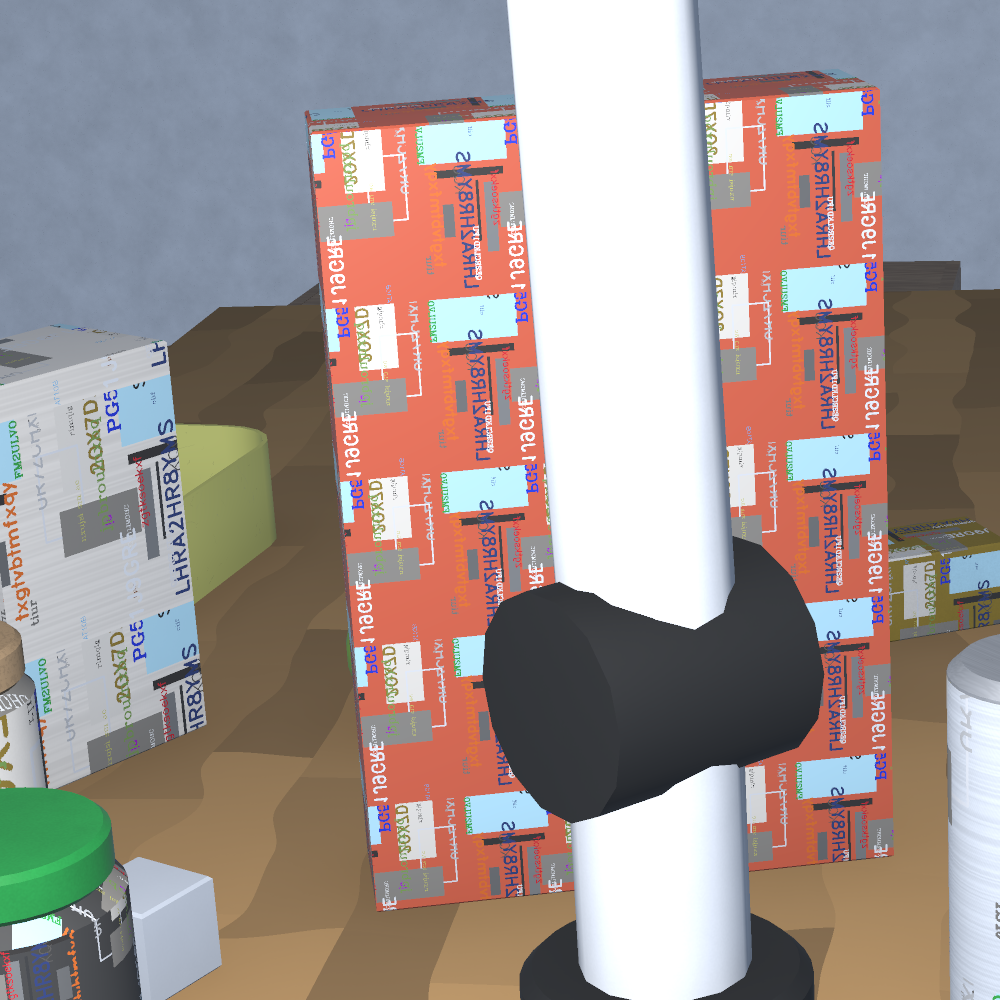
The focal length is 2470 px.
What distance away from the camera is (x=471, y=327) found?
0.82 m

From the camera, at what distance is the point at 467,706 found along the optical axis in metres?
0.86

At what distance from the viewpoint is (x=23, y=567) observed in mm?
971

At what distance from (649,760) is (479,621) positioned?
169 mm

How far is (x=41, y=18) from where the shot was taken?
12.528ft

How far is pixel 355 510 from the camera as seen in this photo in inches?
32.79

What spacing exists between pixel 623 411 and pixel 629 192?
0.06 meters

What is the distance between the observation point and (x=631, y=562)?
2.268ft

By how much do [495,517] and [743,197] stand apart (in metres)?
0.14

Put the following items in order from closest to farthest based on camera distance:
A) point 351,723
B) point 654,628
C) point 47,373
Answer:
point 654,628, point 47,373, point 351,723

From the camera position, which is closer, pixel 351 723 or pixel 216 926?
pixel 216 926

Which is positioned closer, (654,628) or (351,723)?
(654,628)

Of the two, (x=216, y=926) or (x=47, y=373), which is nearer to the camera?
(x=216, y=926)

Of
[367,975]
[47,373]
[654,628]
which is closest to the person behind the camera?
[654,628]

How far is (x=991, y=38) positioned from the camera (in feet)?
11.46

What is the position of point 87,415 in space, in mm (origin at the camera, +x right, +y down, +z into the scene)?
(-164, -34, 983)

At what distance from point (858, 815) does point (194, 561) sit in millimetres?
436

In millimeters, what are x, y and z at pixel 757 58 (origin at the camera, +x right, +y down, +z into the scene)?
(373, -639, 3579)

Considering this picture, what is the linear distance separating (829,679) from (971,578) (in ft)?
0.83

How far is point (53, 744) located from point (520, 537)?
25.6 cm

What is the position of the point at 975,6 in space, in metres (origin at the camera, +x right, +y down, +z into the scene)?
(0.670, -0.696, 3.486)

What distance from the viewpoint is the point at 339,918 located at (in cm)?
87.4

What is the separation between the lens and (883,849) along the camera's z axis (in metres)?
0.89
